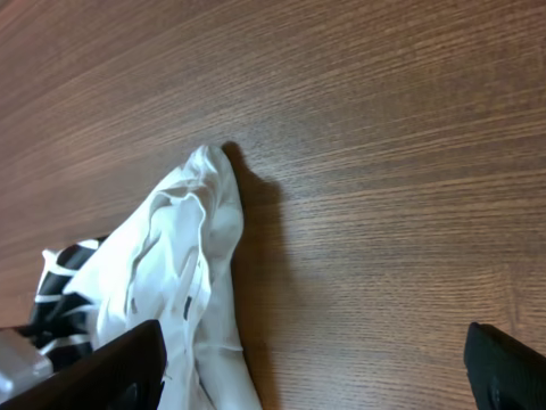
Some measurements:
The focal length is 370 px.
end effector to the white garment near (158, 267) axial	12 cm
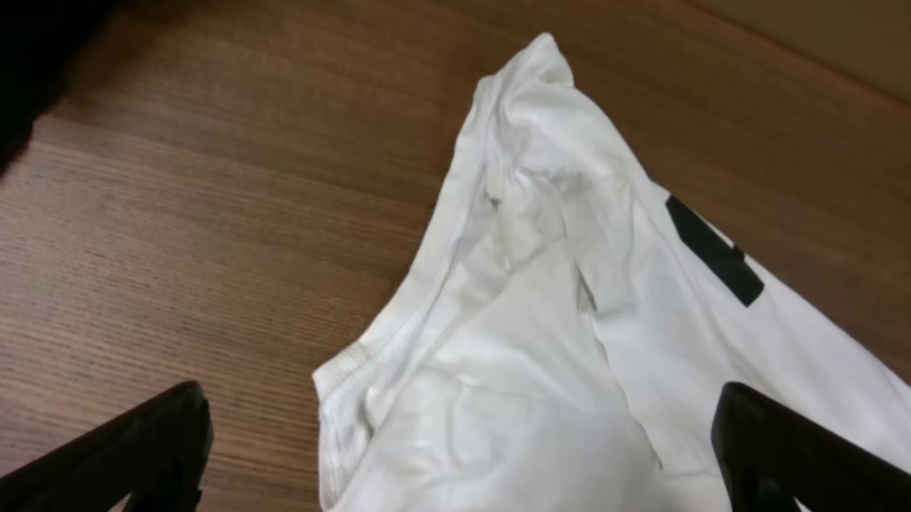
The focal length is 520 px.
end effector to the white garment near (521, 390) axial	13 cm
